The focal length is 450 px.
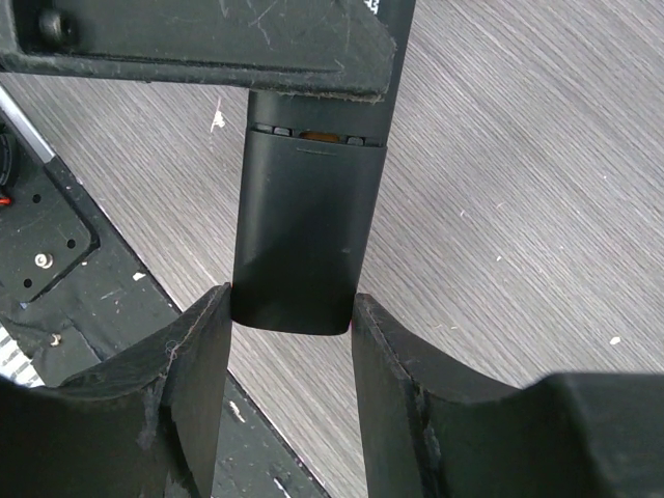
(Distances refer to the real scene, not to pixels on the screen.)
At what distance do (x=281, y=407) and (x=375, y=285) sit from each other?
0.096 metres

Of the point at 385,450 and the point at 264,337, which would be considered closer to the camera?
the point at 385,450

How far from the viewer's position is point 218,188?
0.946 ft

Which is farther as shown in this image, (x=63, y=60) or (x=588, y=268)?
(x=588, y=268)

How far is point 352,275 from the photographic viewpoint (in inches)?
5.49

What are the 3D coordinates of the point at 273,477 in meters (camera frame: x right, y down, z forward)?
(-0.037, 0.142, 0.275)

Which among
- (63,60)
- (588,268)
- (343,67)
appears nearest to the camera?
(63,60)

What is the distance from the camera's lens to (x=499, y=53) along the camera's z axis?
28.4 cm

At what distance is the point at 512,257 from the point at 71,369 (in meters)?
0.289

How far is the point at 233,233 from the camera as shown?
0.286 meters

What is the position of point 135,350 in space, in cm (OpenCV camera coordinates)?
(-4.1, 2.1, 9.1)

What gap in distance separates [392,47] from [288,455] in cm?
24.7

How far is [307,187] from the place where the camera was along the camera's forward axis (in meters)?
0.127

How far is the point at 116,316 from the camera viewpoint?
0.285m

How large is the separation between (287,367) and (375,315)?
0.177m

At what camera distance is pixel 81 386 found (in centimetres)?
6.7

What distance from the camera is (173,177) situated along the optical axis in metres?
0.290
